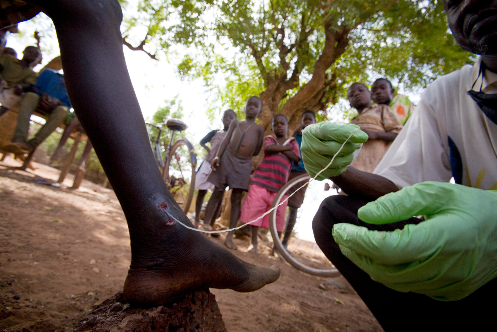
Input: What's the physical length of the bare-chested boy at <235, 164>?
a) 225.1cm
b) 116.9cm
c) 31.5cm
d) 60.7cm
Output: b) 116.9cm
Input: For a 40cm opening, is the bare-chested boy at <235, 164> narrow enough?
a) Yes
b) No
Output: a) Yes
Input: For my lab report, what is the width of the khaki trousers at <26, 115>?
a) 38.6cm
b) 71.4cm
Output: a) 38.6cm
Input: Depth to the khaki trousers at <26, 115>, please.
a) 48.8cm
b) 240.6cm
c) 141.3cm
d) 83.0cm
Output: b) 240.6cm
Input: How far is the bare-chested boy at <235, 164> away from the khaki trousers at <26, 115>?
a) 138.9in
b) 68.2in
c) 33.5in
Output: b) 68.2in
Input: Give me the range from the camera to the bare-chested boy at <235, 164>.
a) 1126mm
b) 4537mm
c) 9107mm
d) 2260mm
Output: d) 2260mm
